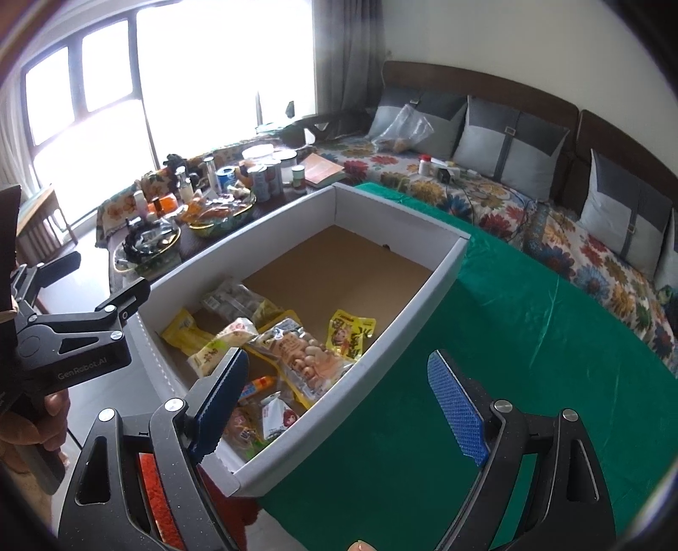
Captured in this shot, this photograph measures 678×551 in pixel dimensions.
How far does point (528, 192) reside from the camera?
3.091ft

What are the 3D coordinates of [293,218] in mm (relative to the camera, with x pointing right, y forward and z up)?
(-83, 495, 122)

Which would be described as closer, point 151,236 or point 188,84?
point 151,236

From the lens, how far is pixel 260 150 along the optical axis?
0.86 meters

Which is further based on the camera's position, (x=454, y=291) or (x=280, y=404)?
(x=454, y=291)

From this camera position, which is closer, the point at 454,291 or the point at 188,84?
the point at 454,291

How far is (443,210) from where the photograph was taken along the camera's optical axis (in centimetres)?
91.7

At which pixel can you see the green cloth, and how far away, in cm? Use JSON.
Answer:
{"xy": [509, 360], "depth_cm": 33.5}

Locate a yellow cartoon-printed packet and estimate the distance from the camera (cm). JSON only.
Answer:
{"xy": [352, 333], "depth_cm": 37.5}

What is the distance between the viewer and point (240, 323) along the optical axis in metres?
0.33

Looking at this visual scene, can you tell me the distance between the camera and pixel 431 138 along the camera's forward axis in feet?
3.88

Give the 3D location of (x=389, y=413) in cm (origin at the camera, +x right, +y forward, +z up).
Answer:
(6.8, 29.7, -16.9)

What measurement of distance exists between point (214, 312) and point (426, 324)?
1.079 ft

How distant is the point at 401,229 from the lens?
1.584 feet

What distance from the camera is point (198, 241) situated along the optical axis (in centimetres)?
69.6

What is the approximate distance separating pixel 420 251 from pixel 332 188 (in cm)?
22.8

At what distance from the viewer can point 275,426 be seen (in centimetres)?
25.8

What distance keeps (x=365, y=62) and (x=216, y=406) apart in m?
2.00

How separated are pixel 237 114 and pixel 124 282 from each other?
2.85 metres
